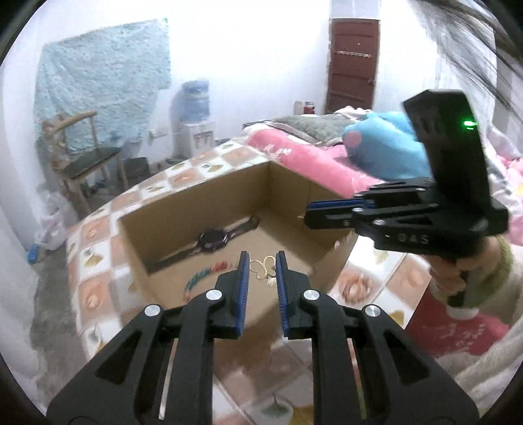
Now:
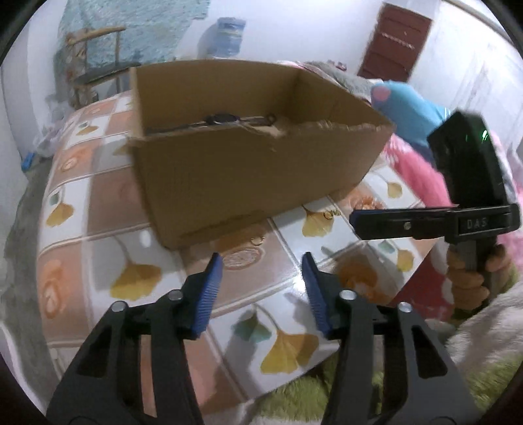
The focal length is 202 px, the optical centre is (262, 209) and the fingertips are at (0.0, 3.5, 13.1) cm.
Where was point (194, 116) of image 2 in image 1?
[185, 239]
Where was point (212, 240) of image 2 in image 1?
[235, 358]
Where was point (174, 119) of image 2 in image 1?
[169, 247]
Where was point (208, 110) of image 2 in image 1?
[195, 229]
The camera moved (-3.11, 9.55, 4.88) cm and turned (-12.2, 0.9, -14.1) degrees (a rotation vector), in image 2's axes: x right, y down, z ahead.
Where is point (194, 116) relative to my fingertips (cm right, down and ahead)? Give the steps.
In image 1: (185, 239)
Lens distortion: too large to triangulate
Depth ~ 28.3 cm
Right of the camera ~ -10.9 cm
Down from the camera ~ -14.7 cm
Offset = (right, down, depth) - fingertips = (-10.9, -14.7, 28.3) - (0.0, 3.5, 13.1) = (-10.9, -18.2, 15.2) cm
Is that point where the fingertips would close? no
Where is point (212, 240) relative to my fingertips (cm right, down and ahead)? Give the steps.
In image 1: (235, 358)
Lens distortion: too large to triangulate
Depth ~ 17.6 cm
Right of the camera ~ -4.6 cm
Down from the camera ~ 2.8 cm
Offset = (right, down, depth) - fingertips = (-4.6, 2.8, 17.6) - (0.0, 3.5, 13.1) = (-4.6, -0.7, 4.5) cm
Is that point where the fingertips would close? no
